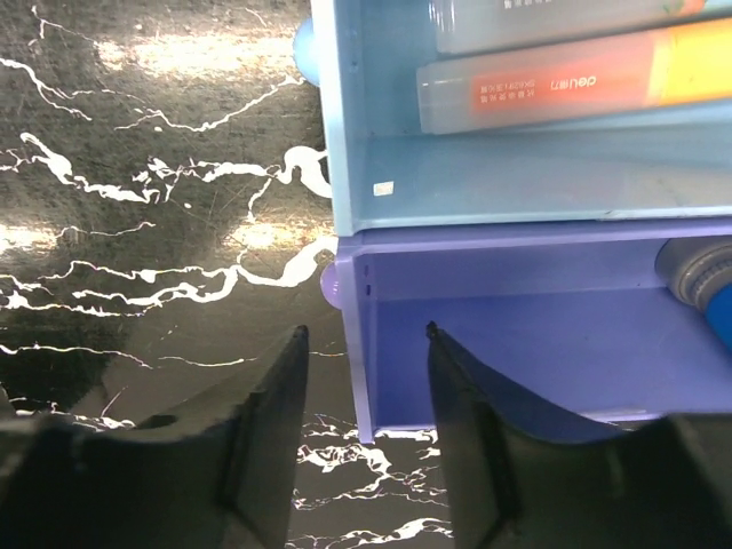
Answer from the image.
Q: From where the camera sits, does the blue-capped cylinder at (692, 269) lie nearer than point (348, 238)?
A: Nope.
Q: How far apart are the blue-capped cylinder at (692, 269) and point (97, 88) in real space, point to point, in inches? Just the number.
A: 9.3
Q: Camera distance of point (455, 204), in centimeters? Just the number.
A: 11.6
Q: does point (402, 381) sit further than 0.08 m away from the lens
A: Yep.
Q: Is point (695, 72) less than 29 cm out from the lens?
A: Yep.
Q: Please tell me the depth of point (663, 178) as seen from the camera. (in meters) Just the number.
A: 0.122
